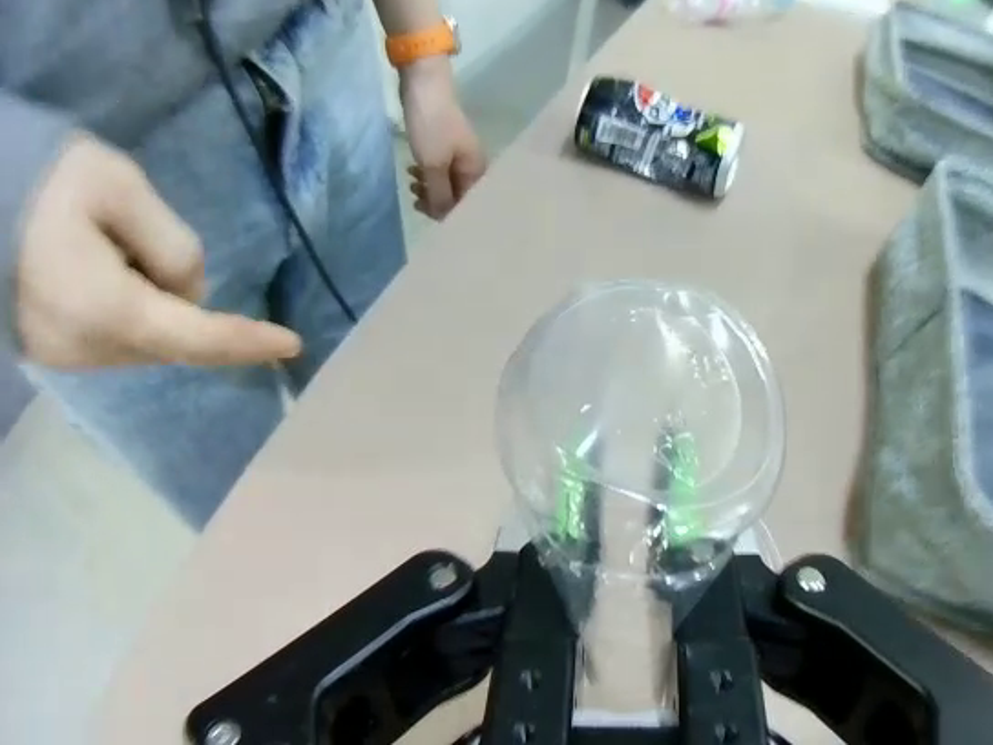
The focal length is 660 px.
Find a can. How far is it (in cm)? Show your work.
Location: (670, 143)
Endpoints: (581, 105), (736, 168)
Size in pixels = sqrt((736 - 581)^2 + (168 - 105)^2) = 167 px
True size: about 11.1 cm
Depth = focal length * true size / size in pixels = 660 * 11.1 / 167 = 43.9 cm
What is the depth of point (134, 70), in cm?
22.4
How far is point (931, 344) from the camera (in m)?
0.292
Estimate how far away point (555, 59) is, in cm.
219.6
